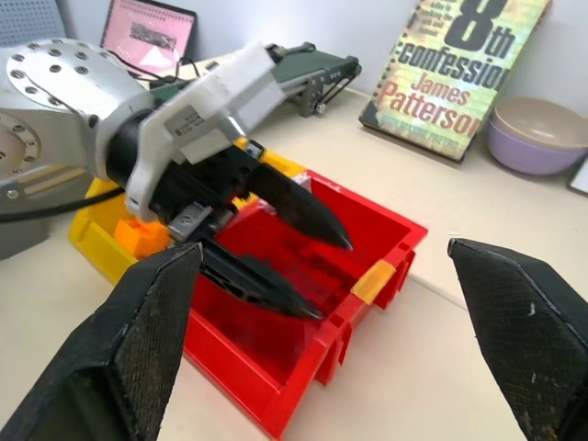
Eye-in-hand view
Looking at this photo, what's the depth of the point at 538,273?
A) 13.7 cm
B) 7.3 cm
B) 7.3 cm
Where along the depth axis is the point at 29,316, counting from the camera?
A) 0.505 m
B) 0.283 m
B) 0.283 m
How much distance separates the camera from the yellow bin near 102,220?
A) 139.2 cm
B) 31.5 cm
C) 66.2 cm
B) 31.5 cm
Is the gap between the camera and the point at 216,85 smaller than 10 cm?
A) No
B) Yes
A) No
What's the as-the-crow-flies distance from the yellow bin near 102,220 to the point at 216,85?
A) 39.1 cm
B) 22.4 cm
B) 22.4 cm
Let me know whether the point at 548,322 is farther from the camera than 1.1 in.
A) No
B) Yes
B) Yes
